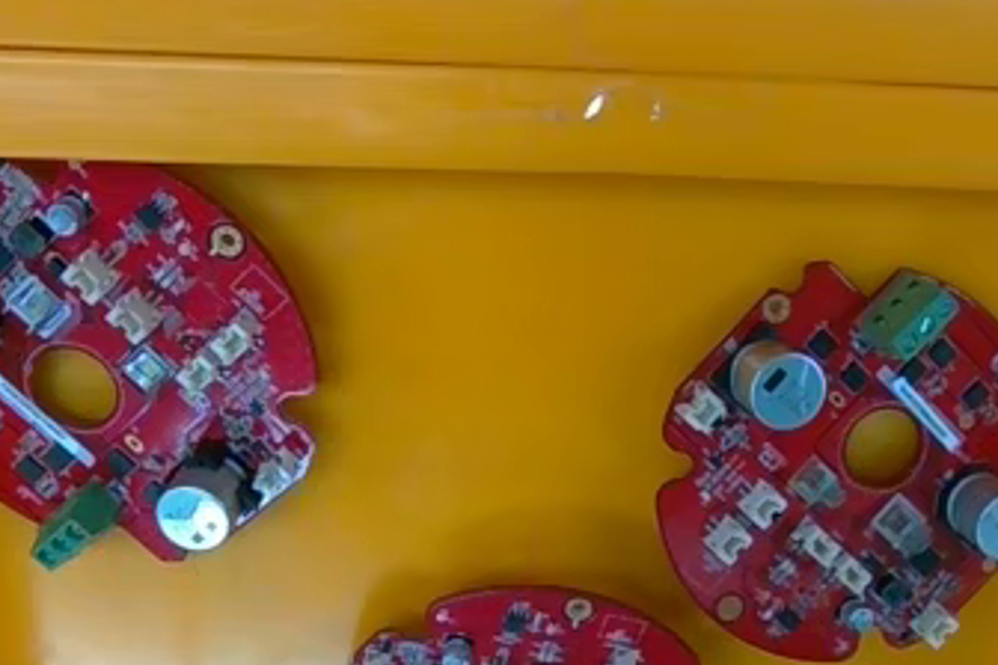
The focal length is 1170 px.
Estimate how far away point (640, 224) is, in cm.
24.4
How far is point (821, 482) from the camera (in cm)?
25.7
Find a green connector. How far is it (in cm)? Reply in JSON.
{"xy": [90, 512], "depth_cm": 25.0}
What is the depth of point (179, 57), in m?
0.166
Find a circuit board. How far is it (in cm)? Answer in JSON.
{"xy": [773, 521], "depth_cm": 25.9}
